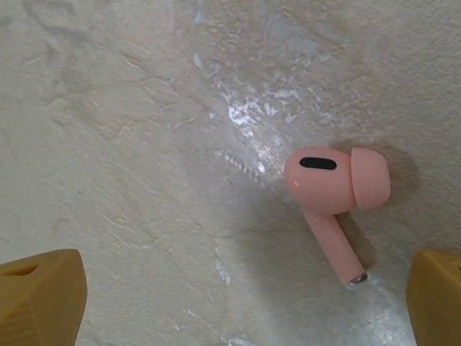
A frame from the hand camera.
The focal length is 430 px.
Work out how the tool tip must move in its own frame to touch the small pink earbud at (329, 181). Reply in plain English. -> The small pink earbud at (329, 181) is 1.7 cm right, 2.0 cm up and 0.8 cm forward.
